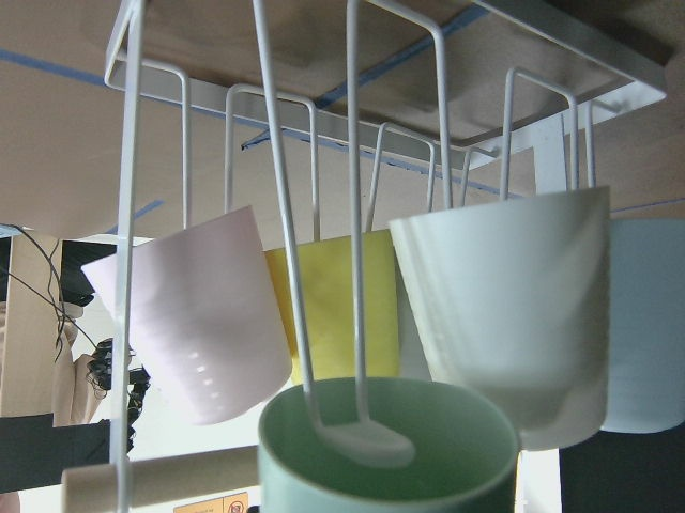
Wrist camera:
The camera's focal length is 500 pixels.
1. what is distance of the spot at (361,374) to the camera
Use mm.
158 mm.
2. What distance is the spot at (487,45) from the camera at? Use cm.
21.6 cm.
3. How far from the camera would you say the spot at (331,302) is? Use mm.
234 mm.
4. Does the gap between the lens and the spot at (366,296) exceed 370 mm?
No.
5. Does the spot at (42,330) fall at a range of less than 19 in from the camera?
No.
